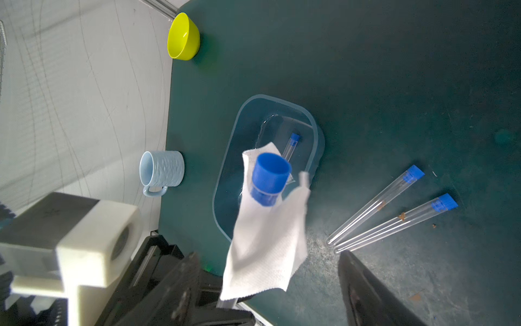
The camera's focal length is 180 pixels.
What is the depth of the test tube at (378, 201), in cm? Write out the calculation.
Actual span: about 15.8 cm
Edge pixels: (327, 242), (419, 169)
Span in the image = sqrt((419 - 327)^2 + (242 - 169)^2) = 117 px
Depth = focal length * actual span / span in the image = 180 * 15.8 / 117 = 24.3 cm
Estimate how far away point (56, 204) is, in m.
0.092
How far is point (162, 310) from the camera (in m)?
0.074
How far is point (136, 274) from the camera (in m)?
0.127
